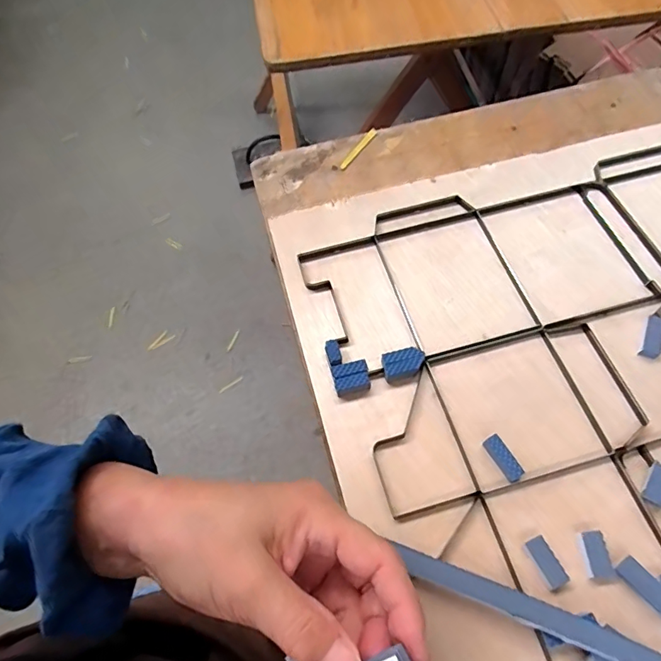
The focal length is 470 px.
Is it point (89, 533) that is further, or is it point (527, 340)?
point (527, 340)

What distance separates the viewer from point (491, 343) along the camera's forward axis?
33.5 centimetres

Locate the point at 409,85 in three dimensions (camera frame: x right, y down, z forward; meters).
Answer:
(0.152, -0.472, 0.915)

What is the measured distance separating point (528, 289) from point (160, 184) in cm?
161.7

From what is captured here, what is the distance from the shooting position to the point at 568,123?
46.9 centimetres

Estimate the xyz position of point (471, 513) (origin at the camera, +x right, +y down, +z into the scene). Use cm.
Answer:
(8.4, 10.9, 28.3)

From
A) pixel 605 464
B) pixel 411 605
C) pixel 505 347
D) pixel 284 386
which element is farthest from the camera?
pixel 284 386

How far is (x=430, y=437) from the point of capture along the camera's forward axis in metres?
0.308

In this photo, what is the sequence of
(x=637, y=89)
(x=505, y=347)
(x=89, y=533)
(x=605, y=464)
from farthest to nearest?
(x=637, y=89) → (x=505, y=347) → (x=605, y=464) → (x=89, y=533)

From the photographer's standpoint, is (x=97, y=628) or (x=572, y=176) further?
(x=572, y=176)

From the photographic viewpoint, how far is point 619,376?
32.0 centimetres

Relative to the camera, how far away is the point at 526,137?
466 mm

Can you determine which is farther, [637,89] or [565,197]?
[637,89]

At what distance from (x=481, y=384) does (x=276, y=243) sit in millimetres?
198

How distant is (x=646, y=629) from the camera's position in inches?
9.86

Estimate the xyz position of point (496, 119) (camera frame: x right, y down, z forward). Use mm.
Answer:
(167, -213, 478)

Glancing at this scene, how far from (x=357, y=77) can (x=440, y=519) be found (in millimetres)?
1807

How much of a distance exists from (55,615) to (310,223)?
0.309 metres

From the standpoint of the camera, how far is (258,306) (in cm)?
129.4

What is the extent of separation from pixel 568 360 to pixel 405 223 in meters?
0.164

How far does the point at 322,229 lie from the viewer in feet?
1.290

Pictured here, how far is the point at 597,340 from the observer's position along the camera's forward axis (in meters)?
0.333

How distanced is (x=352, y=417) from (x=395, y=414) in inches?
1.12
